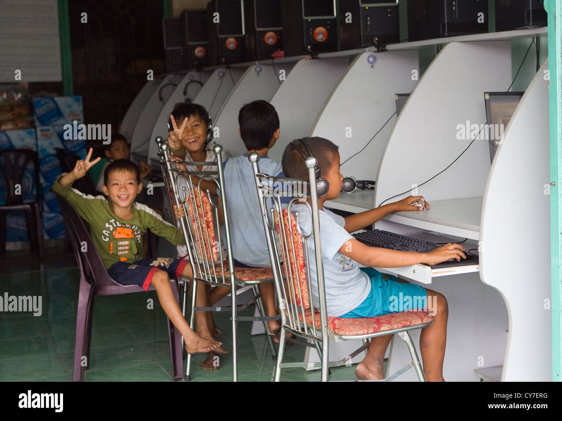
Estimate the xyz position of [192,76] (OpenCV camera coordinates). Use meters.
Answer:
(-0.64, -0.97, 5.04)

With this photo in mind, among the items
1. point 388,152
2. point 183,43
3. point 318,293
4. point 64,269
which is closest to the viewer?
point 318,293

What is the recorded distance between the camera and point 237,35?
4.48 meters

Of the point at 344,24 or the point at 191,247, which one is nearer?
the point at 191,247

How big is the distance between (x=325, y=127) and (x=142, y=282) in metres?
0.92

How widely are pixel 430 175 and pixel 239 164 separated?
2.26ft

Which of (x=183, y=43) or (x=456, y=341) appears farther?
(x=183, y=43)

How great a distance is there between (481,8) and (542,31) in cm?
51

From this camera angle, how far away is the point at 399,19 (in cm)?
315

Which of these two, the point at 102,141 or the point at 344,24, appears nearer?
the point at 344,24

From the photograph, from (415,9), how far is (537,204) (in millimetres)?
1170

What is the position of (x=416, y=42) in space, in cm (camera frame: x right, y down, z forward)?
(47, -58, 240)

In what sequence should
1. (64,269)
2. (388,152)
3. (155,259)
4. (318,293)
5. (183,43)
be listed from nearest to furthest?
(318,293) → (388,152) → (155,259) → (64,269) → (183,43)

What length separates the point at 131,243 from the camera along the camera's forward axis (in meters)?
2.65

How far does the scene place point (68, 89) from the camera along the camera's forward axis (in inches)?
235

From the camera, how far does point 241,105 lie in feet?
12.7

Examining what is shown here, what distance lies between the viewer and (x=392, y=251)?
1807 millimetres

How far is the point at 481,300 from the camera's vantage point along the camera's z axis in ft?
7.63

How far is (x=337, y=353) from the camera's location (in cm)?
266

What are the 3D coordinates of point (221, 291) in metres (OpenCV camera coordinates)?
(-0.24, 0.33, 2.83)

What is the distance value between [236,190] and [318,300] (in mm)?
816

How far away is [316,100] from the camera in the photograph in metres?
3.29

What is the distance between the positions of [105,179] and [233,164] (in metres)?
0.56
